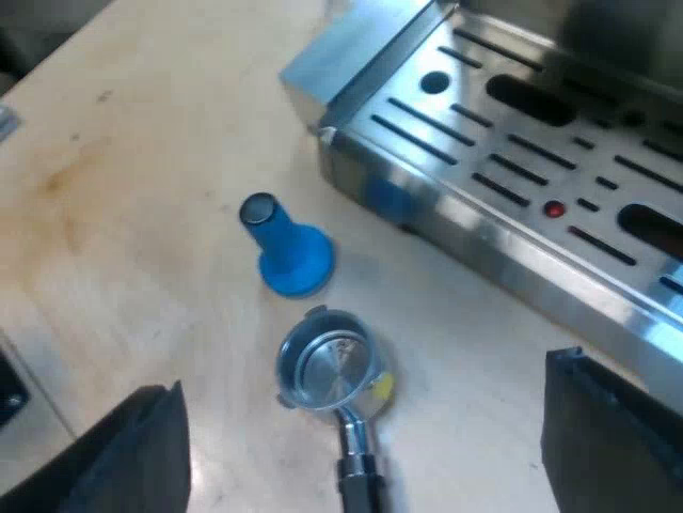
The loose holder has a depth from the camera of 374 millimetres.
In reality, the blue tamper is 43 millimetres wide.
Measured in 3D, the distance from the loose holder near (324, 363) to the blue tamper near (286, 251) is 71 millimetres.
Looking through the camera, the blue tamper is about 392 millimetres away.
